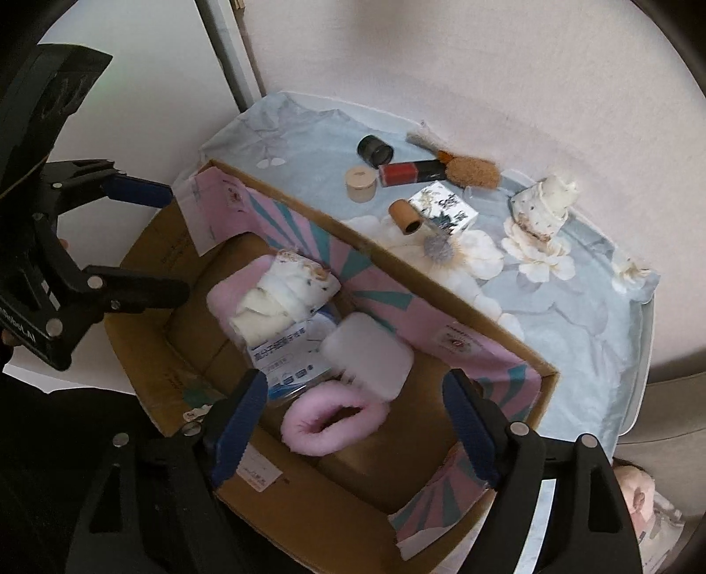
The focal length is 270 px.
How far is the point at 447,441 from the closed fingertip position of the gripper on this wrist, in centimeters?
13.7

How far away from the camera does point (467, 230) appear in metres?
0.254

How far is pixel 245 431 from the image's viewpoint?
0.083 metres

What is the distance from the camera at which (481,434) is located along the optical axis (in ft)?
0.233

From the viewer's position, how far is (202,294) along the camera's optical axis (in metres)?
0.270

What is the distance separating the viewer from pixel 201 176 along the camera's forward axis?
20.3 cm

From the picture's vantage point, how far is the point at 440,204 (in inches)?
10.32

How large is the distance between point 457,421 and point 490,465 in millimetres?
28

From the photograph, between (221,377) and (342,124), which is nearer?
(221,377)

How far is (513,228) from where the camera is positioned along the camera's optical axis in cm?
25.3

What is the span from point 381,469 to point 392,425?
0.041m

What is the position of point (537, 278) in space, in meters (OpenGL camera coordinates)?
(0.191, 0.017, -0.232)

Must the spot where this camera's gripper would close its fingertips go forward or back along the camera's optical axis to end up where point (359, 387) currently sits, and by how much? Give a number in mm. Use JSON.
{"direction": "forward", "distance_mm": 62}

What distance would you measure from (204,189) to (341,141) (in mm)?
196

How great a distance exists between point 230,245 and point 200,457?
0.272m

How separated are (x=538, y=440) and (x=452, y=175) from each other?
0.292 meters

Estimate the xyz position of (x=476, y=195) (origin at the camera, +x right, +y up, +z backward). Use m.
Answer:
(0.140, 0.112, -0.270)

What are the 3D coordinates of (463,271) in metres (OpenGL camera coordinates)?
(0.104, 0.022, -0.241)

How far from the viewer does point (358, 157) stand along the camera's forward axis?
313 millimetres

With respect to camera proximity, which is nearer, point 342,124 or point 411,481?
point 411,481

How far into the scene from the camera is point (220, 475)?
0.197ft

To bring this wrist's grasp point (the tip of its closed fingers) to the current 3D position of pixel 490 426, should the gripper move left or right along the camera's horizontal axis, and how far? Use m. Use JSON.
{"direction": "right", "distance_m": 0.043}

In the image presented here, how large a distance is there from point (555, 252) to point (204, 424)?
13.14 inches

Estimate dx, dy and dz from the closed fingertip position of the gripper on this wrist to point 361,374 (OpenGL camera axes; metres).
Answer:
(0.005, -0.022, -0.062)
